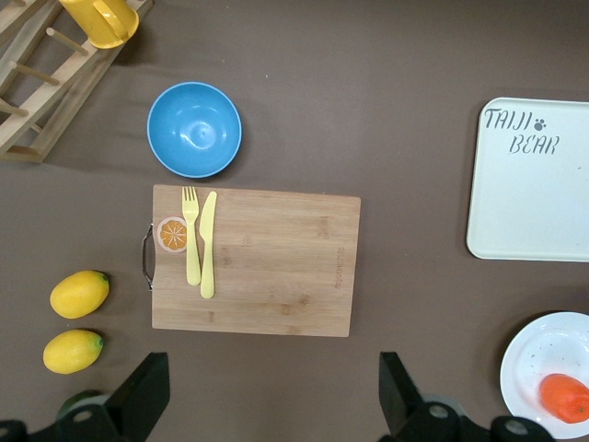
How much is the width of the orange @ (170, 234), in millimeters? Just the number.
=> 47
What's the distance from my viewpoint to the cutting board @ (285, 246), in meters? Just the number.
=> 0.581
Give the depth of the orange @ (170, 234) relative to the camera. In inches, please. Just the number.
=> 22.4
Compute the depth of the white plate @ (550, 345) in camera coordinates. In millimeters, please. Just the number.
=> 639
